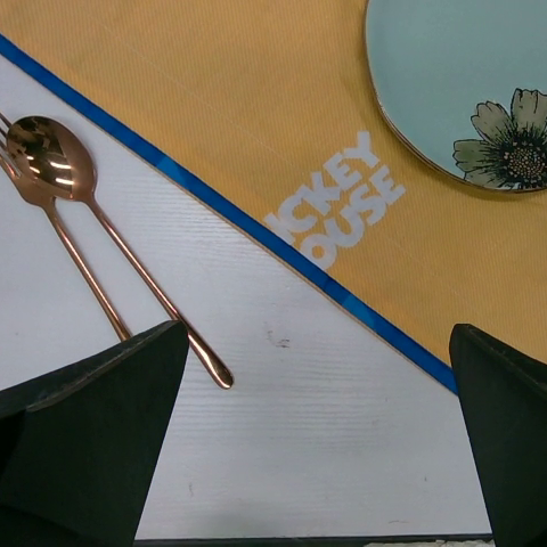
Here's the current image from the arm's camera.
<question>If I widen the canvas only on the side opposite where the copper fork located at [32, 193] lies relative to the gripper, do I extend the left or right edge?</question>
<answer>right</answer>
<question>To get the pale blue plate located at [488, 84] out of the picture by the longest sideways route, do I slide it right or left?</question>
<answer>left</answer>
